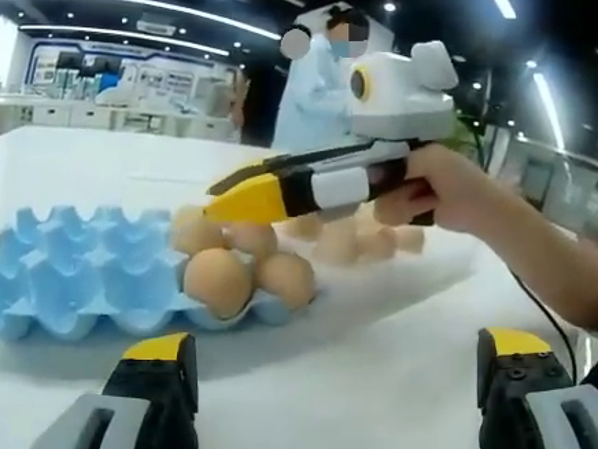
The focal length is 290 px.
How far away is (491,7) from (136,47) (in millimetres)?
6182

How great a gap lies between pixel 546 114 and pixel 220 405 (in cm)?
561.5

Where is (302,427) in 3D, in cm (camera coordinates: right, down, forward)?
(-0.1, 9.7, 11.4)

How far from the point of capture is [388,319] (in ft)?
0.707

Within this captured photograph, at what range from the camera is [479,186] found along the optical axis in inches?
7.79

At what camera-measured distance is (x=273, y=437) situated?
106 millimetres

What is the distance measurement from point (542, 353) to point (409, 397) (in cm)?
9.2

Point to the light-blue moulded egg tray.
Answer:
[73,271]

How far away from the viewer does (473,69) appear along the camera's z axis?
331.1cm

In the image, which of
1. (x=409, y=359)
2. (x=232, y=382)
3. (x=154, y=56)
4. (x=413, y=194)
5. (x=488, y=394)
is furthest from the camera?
(x=154, y=56)

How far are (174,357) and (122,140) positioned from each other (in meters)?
0.852

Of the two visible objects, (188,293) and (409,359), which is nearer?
(188,293)

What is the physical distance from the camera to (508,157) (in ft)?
14.305

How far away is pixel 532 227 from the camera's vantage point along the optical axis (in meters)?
0.187

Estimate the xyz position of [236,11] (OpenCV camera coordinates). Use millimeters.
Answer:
(-1154, -3476, 3811)

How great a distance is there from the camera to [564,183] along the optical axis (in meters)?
3.593

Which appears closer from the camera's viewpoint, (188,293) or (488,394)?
(488,394)

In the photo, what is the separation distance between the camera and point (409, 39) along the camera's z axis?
11.149ft
